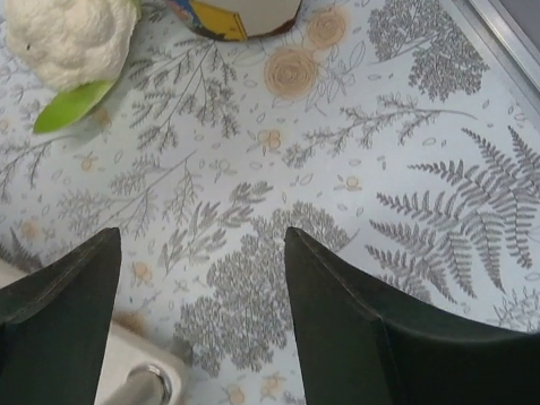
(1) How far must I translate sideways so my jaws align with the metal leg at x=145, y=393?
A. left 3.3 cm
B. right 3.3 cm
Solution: A
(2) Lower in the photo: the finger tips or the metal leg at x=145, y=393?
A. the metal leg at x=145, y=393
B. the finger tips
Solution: A
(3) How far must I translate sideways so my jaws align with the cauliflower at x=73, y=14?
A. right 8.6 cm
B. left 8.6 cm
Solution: B
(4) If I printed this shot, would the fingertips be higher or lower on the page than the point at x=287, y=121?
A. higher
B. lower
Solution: B
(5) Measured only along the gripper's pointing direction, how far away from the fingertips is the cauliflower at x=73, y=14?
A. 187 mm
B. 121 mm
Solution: A
